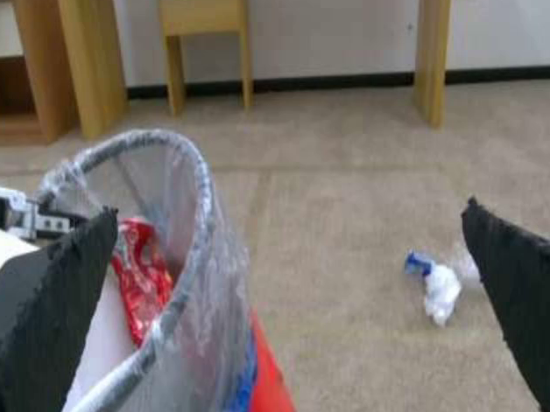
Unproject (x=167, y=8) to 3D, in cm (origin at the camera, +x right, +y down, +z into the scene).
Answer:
(-44.6, -61.2, 176.7)

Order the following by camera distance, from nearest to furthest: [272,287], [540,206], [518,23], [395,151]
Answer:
[272,287] < [540,206] < [395,151] < [518,23]

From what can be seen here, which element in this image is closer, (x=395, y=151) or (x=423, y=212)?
(x=423, y=212)

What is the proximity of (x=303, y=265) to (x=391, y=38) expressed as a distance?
127.4cm

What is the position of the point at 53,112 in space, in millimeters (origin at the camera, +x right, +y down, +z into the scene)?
(-929, -294, 1760)

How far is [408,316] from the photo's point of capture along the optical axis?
828mm

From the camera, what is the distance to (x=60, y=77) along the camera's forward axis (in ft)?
5.99

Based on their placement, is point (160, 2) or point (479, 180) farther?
point (160, 2)

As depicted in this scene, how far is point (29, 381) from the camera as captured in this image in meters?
0.07

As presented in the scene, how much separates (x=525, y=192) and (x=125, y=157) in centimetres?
114.2

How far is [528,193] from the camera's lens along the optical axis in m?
1.17

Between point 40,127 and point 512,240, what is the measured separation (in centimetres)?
191.8

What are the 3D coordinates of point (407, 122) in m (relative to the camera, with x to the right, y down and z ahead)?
(0.492, -0.232, 1.628)

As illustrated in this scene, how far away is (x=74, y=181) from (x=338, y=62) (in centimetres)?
178.0

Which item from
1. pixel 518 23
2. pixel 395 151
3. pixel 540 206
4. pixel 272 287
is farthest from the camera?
pixel 518 23

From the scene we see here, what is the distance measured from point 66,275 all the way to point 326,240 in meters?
0.97

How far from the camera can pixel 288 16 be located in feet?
6.53

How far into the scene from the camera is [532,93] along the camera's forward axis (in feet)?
5.88

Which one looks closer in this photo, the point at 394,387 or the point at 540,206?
the point at 394,387

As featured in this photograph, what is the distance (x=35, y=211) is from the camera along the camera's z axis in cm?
36.0

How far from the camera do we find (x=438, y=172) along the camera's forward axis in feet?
4.23

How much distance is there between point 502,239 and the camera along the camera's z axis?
0.11m

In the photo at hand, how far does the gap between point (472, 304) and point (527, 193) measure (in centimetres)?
46.7
